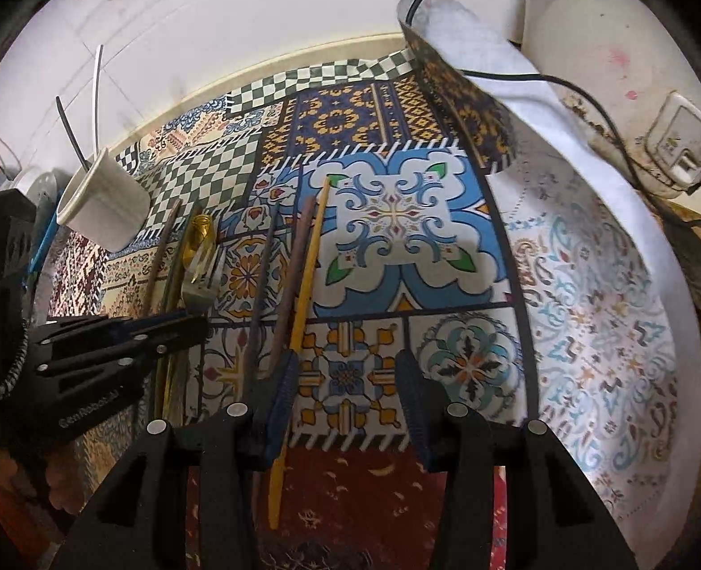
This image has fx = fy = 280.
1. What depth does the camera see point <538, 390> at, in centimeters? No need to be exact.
12 cm.
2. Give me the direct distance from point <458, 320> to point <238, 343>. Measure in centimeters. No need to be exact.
13 cm.
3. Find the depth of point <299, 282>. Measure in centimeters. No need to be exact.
17 cm.
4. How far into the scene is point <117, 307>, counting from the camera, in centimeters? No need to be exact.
20 cm.
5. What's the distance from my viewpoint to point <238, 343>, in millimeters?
159 mm.
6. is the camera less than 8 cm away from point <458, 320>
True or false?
False.
